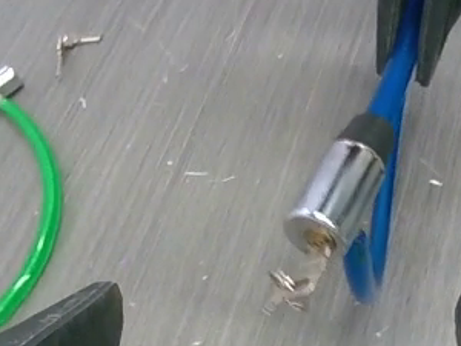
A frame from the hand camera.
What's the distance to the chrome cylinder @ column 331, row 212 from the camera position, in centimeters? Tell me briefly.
The distance from the camera to the chrome cylinder @ column 331, row 212 is 20.7 cm.
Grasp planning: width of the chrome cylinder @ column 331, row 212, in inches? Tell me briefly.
The chrome cylinder @ column 331, row 212 measures 0.9 in across.
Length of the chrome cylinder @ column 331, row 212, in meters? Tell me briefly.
Measured along its longest side, the chrome cylinder @ column 331, row 212 is about 0.045 m.
